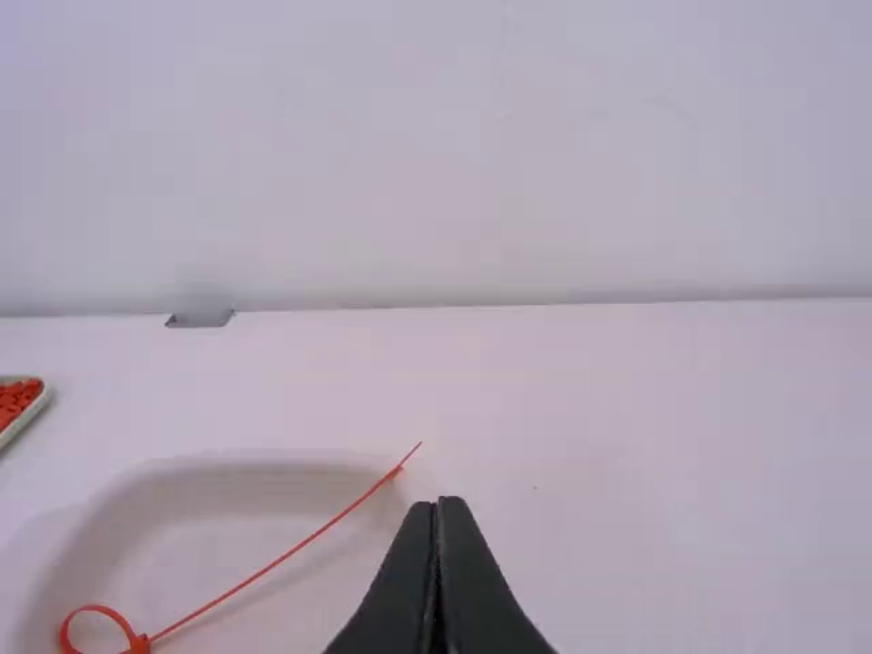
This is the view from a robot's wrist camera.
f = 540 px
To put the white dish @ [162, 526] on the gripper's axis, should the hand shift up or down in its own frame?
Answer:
down
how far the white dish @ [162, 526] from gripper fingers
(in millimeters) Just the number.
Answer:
298
